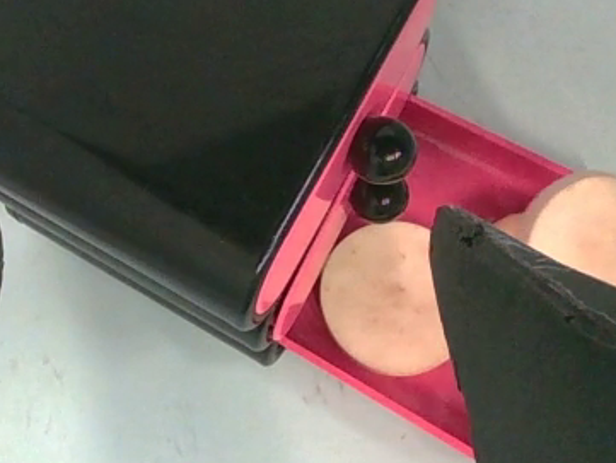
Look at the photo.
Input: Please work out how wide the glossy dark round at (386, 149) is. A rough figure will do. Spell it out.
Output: one inch
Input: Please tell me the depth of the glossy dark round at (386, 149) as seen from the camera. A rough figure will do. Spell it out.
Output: thirteen inches
